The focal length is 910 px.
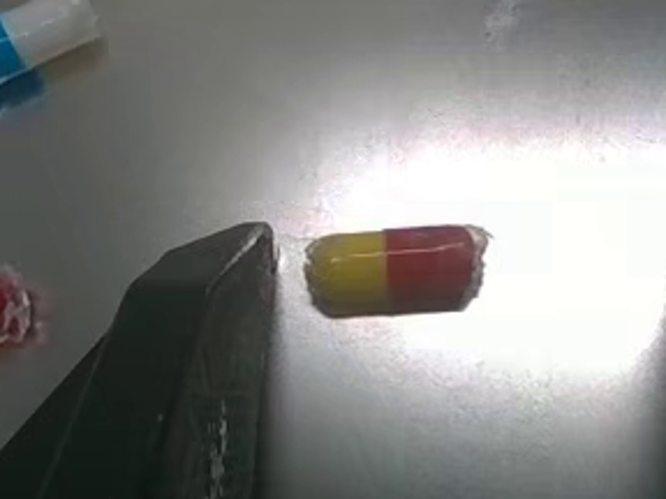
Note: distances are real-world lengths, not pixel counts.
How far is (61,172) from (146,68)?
0.017 metres

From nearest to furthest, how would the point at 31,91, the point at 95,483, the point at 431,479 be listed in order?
the point at 95,483, the point at 431,479, the point at 31,91

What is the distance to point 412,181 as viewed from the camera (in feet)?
0.356

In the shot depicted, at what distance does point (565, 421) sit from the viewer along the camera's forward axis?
0.319 feet

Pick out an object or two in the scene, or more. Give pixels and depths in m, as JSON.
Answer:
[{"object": "single red-yellow capsule", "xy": [394, 269], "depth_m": 0.100}]

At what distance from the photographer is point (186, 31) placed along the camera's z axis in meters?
0.119

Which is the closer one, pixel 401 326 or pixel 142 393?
pixel 142 393

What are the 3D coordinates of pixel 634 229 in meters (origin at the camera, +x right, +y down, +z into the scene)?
(0.035, -0.002, 0.103)

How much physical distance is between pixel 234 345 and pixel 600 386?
0.039m

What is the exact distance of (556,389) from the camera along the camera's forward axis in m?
0.098

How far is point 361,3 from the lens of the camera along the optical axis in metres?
0.118

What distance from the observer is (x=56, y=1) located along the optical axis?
0.379 ft

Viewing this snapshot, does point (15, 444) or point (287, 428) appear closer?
point (15, 444)

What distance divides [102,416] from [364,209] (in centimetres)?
4.7

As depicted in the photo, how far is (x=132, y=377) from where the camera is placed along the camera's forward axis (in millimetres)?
73

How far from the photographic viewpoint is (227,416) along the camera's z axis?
0.294ft

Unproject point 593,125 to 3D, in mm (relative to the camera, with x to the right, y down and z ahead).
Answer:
(32, -15, 108)

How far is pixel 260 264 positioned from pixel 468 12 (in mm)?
43
